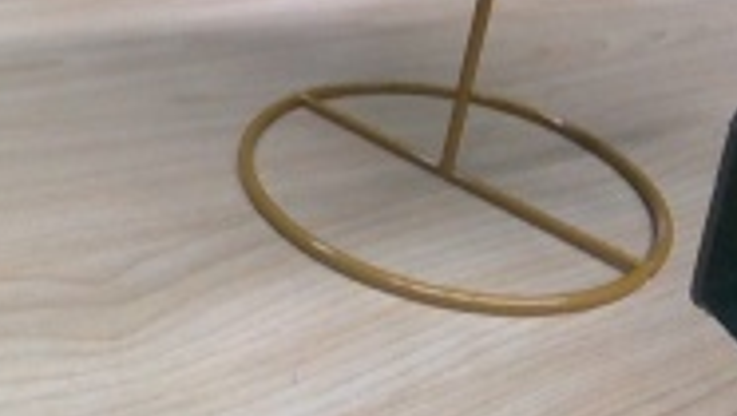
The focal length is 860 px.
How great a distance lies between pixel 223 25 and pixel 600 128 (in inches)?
7.60

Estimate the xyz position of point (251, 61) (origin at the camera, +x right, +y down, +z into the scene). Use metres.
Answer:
(-0.057, -0.072, 0.415)

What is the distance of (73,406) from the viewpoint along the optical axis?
0.217 m

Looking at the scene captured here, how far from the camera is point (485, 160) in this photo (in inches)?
14.31

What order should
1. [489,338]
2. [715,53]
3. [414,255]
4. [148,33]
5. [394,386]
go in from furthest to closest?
[715,53] → [148,33] → [414,255] → [489,338] → [394,386]

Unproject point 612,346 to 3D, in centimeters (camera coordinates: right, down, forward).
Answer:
(7.0, 4.0, 27.8)

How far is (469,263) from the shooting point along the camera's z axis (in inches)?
11.82

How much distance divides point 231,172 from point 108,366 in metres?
0.111

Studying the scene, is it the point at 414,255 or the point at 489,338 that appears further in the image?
the point at 414,255

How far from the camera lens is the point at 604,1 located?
0.571 m

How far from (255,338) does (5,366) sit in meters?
0.070

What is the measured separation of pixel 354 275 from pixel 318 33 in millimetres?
211

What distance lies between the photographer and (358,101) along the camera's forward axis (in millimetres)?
394

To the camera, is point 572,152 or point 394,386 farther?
point 572,152

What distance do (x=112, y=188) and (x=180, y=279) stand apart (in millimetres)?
56

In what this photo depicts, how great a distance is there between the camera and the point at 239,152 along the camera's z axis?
33.2cm

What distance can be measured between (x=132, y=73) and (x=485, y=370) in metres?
0.216

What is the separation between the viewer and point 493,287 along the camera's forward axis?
291mm

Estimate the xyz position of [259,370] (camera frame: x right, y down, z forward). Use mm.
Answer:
(-31, 44, 241)

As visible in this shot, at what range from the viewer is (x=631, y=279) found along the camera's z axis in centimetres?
30.2

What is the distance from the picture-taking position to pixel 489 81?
43.3cm

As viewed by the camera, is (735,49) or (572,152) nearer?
(572,152)

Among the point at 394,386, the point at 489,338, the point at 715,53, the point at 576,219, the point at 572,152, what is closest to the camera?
the point at 394,386
